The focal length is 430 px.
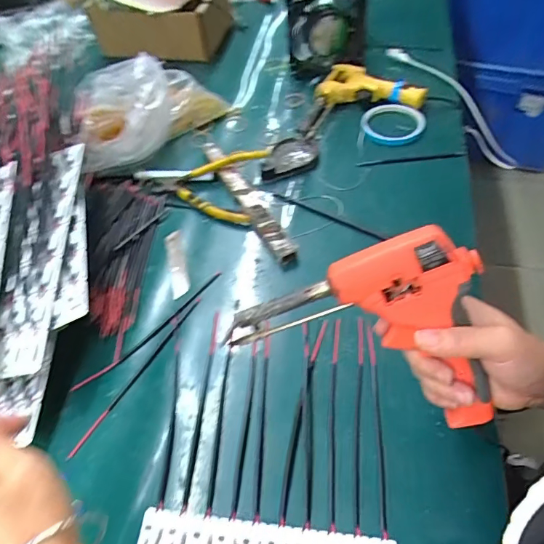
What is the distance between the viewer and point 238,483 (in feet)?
1.194

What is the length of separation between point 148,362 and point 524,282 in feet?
4.073

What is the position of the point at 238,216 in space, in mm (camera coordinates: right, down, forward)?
(-40, -68, 528)

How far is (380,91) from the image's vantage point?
645mm

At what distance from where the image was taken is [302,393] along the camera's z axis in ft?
1.299

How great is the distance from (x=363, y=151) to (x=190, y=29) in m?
0.324

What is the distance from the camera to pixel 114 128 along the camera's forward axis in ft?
1.966

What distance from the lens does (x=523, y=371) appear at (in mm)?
285

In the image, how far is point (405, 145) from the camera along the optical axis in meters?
0.598

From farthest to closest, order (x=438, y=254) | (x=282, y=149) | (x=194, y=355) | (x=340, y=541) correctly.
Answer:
1. (x=282, y=149)
2. (x=194, y=355)
3. (x=340, y=541)
4. (x=438, y=254)

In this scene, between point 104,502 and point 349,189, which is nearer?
point 104,502

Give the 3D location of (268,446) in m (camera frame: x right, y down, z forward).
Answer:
(-0.003, 0.153, 0.380)

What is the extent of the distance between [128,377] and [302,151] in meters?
0.364

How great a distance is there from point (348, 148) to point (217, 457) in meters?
0.435

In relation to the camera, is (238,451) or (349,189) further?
(349,189)

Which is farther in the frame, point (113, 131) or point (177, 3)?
point (177, 3)

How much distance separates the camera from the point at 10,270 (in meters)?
0.388

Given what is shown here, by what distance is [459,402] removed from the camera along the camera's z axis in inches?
12.01

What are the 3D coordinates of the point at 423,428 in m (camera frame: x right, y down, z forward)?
(0.132, 0.136, 0.376)

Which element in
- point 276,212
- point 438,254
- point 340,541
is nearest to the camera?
point 438,254

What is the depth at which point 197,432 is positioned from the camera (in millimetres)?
391

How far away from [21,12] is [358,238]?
2.445 feet

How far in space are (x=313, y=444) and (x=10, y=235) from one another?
0.333 metres
